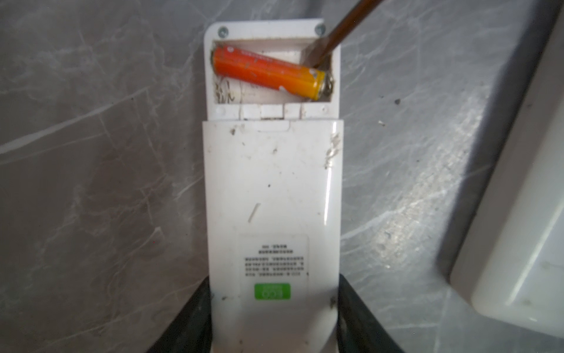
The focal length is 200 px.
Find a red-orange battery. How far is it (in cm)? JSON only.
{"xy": [239, 64], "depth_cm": 7.4}
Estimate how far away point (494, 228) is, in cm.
7.7
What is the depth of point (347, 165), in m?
0.09
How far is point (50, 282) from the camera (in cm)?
12.9
